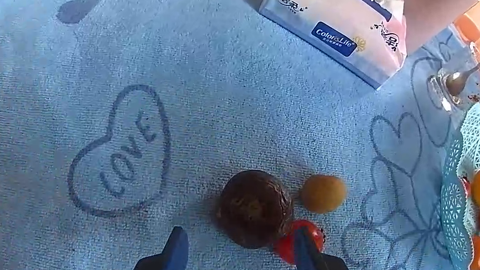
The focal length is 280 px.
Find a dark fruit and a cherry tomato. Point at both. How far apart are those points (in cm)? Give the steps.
Dark fruit: at (254, 213), depth ~ 14.3 cm
Cherry tomato: at (284, 246), depth ~ 15.1 cm
Difference in the image plane ~ 2.7 cm
Depth difference = 15.1 - 14.3 = 0.8 cm
Straight-line distance = sqrt(difference in the image plane**2 + depth difference**2) = sqrt(2.7**2 + 0.8**2) = 2.8 cm
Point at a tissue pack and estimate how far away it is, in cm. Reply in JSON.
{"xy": [347, 12], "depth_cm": 18.5}
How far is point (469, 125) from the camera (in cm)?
22.7
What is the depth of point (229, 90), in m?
0.18
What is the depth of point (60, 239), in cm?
12.2
